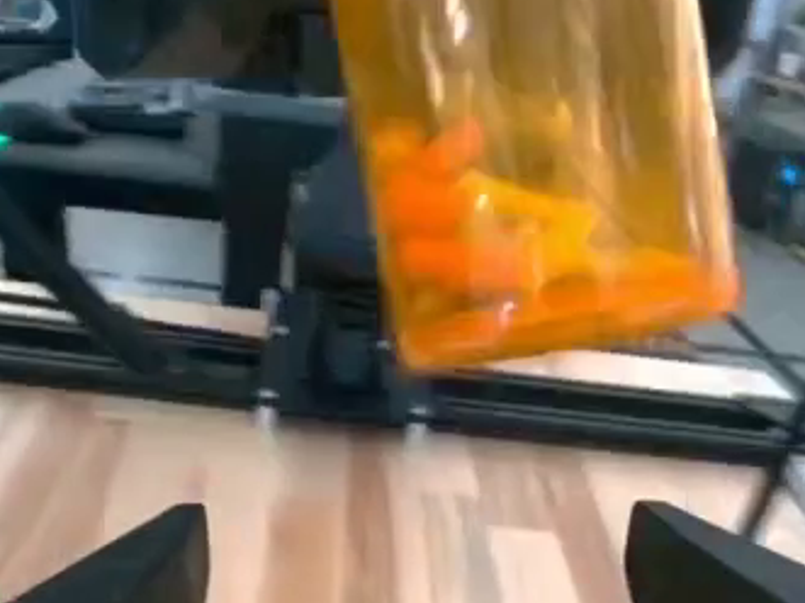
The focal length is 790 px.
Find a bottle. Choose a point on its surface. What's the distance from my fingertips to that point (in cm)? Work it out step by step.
Where the fingertips would meet: pixel (426, 537), depth ≈ 10.9 cm
Bottle: pixel (524, 62), depth ≈ 9.6 cm
Forward = object depth - fingertip depth = 9.6 - 10.9 = -1.3 cm
Right of the fingertips ≈ 1.1 cm
Down from the fingertips ≈ -6.0 cm
Total distance = √(forward² + right² + down²) = √((-1.3)² + 1.1² + (-6.0)²) = 6.2 cm
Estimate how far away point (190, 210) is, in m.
0.92
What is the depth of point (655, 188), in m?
0.10
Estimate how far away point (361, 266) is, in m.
0.51
